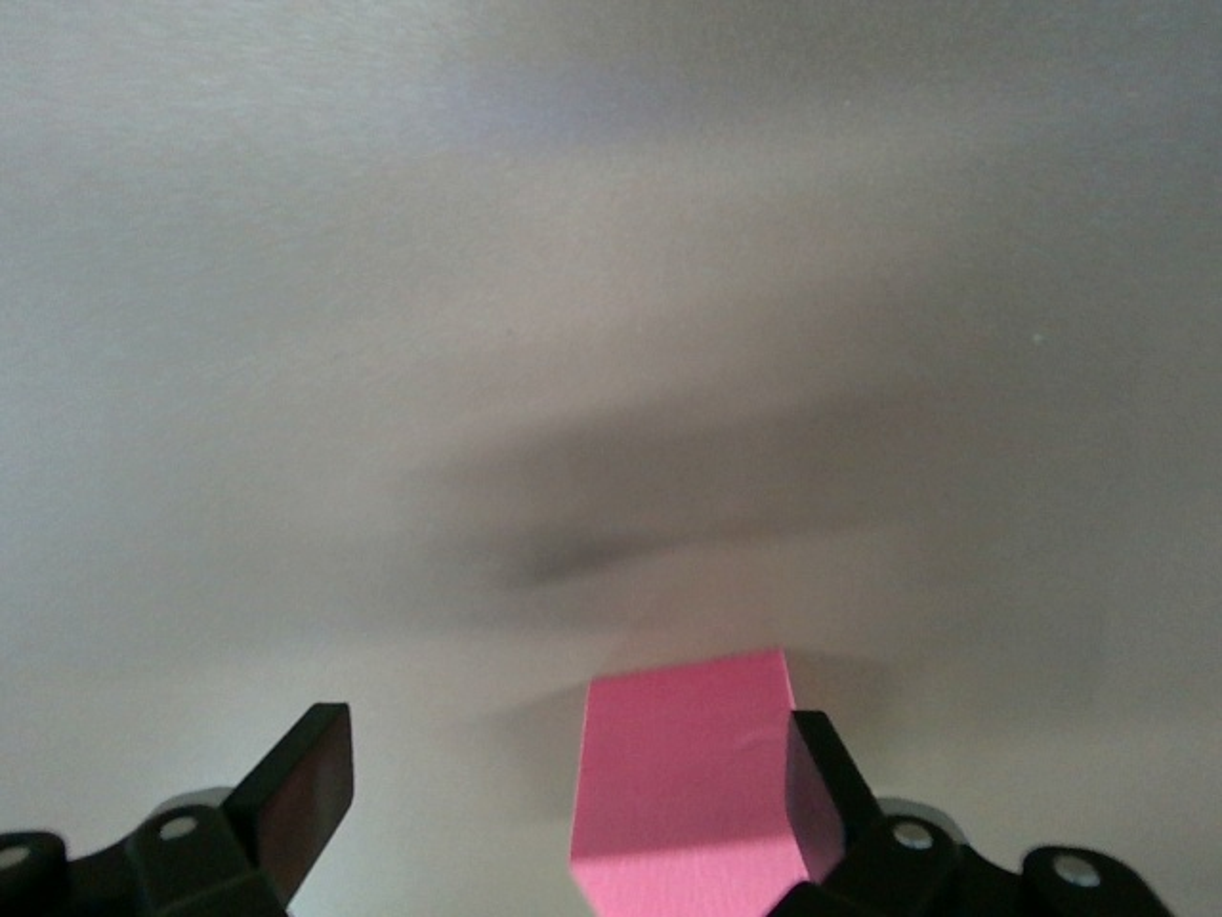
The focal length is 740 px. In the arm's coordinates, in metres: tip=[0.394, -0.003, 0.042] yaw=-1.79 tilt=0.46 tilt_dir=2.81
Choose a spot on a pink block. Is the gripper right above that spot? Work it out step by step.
Pink block: pixel (680, 826)
Where the gripper would land: (588, 598)
Gap right in the image ≈ 0.025 m
Gap up in the image ≈ -0.025 m
Image right, in the arm's axes = (cos(yaw), sin(yaw)) = (cos(-1.79), sin(-1.79)) = (-0.217, -0.976)
Image up, in the arm's axes = (-sin(yaw), cos(yaw)) = (0.976, -0.217)
Move = gap right × image right + gap up × image up = 0.025 × (-0.217, -0.976) + (-0.025) × (0.976, -0.217) = (-0.030, -0.019) m
Goal = tip + move = (0.394, -0.003) + (-0.030, -0.019) = (0.364, -0.022) m
Length of the move = √((-0.030)² + (-0.019)²) = 0.036 m
Lined up (within 0.02 m)? 0.036 ≥ 0.02, so no
